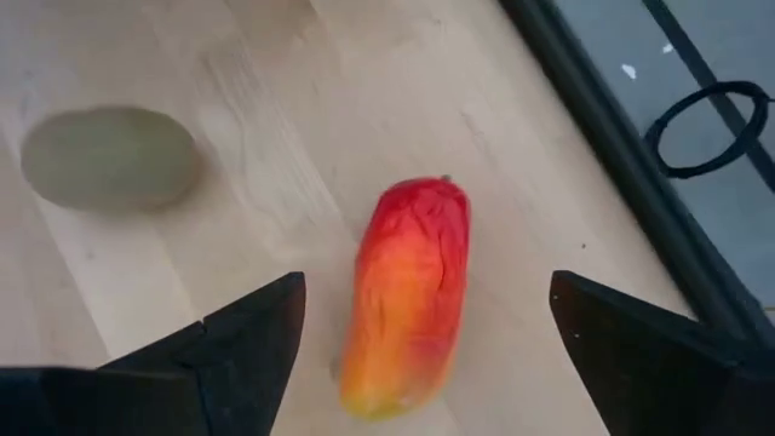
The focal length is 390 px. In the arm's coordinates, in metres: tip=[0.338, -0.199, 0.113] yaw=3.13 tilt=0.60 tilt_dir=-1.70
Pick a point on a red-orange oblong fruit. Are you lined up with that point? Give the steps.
Red-orange oblong fruit: at (409, 291)
Where the gripper would land if lowered straight down: (402, 295)
Offset right in the picture ≈ 0.004 m
Offset up in the picture ≈ 0.002 m
Picture right, in the arm's axes = (cos(yaw), sin(yaw)) = (cos(3.13), sin(3.13)) = (-1.000, 0.012)
Picture up, in the arm's axes = (-sin(yaw), cos(yaw)) = (-0.012, -1.000)
Move = offset right × picture right + offset up × picture up = 0.004 × (-1.000, 0.012) + 0.002 × (-0.012, -1.000) = (-0.004, -0.002) m
Target = tip + move = (0.338, -0.199) + (-0.004, -0.002) = (0.334, -0.201) m
Distance to move = √((-0.004)² + (-0.002)²) = 0.004 m
Lined up (within 0.02 m)? 0.004 < 0.02, so yes
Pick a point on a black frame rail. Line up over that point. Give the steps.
Black frame rail: at (630, 158)
Where the gripper would land if lowered straight down: (402, 295)
Offset right in the picture ≈ 0.144 m
Offset up in the picture ≈ 0.085 m
Picture right, in the arm's axes = (cos(yaw), sin(yaw)) = (cos(3.13), sin(3.13)) = (-1.000, 0.012)
Picture up, in the arm's axes = (-sin(yaw), cos(yaw)) = (-0.012, -1.000)
Move = offset right × picture right + offset up × picture up = 0.144 × (-1.000, 0.012) + 0.085 × (-0.012, -1.000) = (-0.145, -0.083) m
Target = tip + move = (0.338, -0.199) + (-0.145, -0.083) = (0.193, -0.282) m
Distance to move = √((-0.145)² + (-0.083)²) = 0.167 m
Lined up to begin with (within 0.02 m)? 0.167 ≥ 0.02, so no
